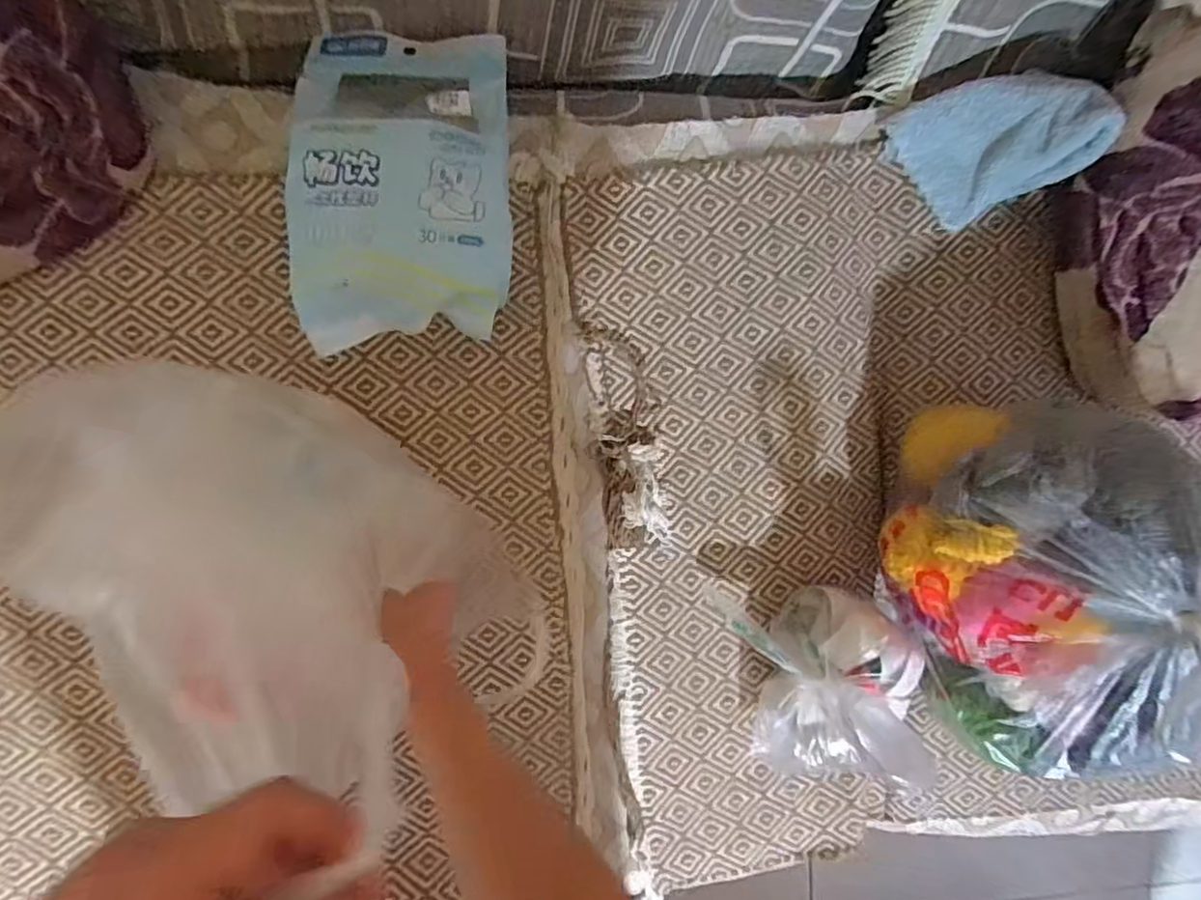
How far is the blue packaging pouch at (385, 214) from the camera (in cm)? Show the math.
Opposite edges: (348, 32), (348, 349)
Actual size ≈ 23.7 cm
Size in the image = 349 - 32 = 317 px
Focal length ≈ 600 px
Depth = focal length * actual size / size in the image = 600 * 23.7 / 317 = 44.9 cm
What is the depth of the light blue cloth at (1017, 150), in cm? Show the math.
Opposite edges: (910, 183), (1106, 90)
Actual size ≈ 17.6 cm
Size in the image = sqrt((1106 - 910)^2 + (183 - 90)^2) = 217 px
Depth = focal length * actual size / size in the image = 600 * 17.6 / 217 = 48.7 cm
